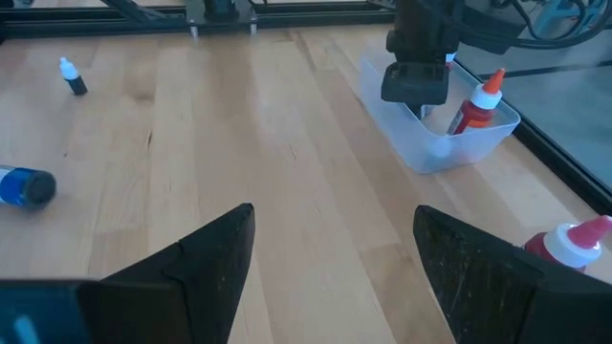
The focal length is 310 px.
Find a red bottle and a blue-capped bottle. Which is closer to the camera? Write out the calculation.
Red bottle: at (476, 110), depth ~ 35.2 cm
Blue-capped bottle: at (26, 184), depth ~ 27.9 cm
Depths: 27.9 < 35.2
Closer to the camera: blue-capped bottle
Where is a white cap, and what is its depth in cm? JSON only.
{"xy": [67, 67], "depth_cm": 39.0}
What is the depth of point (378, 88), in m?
0.407
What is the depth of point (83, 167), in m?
0.337
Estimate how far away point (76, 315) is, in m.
0.034
